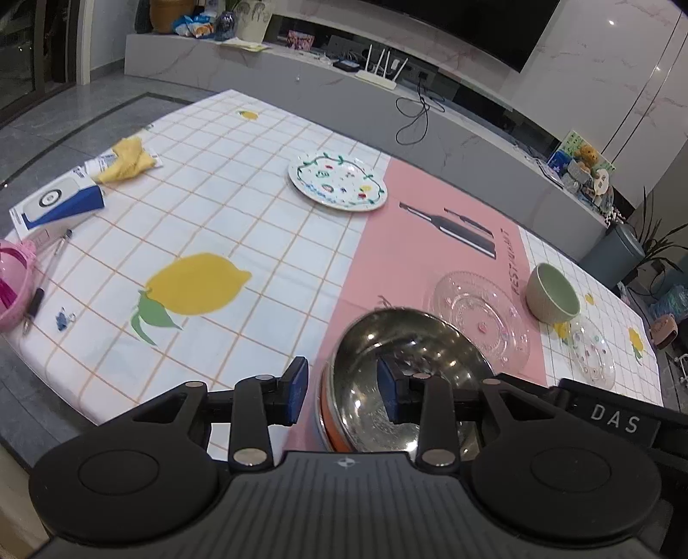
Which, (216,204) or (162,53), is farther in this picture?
(162,53)

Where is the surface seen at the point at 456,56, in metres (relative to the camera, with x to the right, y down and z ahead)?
(0.538, -1.113, 1.182)

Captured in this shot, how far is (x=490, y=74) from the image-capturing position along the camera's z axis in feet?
3.905

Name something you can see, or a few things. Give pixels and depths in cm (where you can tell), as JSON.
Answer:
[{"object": "yellow cloth", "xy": [127, 158], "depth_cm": 30.4}, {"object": "small glass plate", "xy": [591, 352]}, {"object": "green bowl", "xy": [552, 292]}, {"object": "large clear glass plate", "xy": [482, 318]}, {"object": "painted white plate", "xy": [338, 187], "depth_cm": 42.4}, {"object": "pen", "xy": [47, 275]}]

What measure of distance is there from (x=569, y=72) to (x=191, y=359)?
1825 mm

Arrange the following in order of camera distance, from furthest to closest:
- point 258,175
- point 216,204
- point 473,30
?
point 473,30 > point 258,175 > point 216,204

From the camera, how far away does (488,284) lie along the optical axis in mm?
409

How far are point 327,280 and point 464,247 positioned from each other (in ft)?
0.753

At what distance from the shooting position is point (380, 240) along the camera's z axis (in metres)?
0.390

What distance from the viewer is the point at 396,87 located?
1.255 metres

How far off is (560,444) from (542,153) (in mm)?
1839

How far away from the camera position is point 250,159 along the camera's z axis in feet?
1.363

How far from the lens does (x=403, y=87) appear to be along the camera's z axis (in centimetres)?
129.7

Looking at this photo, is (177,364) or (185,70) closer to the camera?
(177,364)

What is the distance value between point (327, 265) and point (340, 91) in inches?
49.55

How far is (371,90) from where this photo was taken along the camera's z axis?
121.9 centimetres

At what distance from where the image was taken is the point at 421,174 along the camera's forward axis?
0.540 meters

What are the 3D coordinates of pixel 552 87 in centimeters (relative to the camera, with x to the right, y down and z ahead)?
(103.0, -98.9, 110.2)
